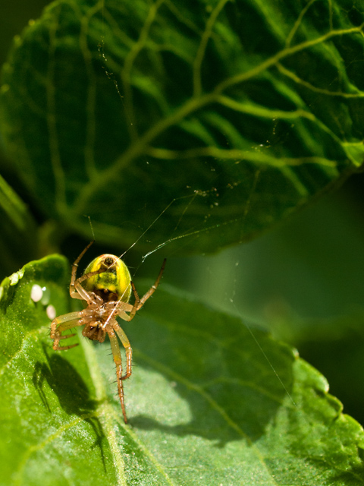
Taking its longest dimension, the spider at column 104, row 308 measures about 16 millimetres.
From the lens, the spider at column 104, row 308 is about 63 millimetres away.
